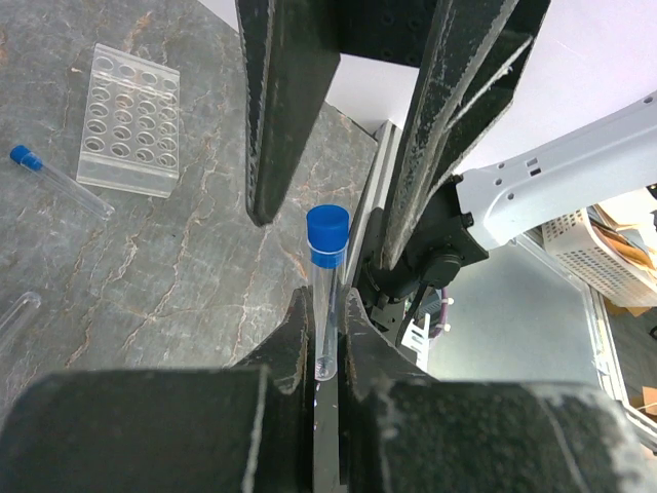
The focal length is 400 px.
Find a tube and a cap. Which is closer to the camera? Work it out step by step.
Tube: at (22, 154), depth: about 30.7 cm
Cap: at (326, 220), depth: about 11.7 cm
Compare the depths: 11.7 < 30.7
Closer: cap
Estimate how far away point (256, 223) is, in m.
0.124
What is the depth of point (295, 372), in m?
0.075
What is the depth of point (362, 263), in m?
0.469
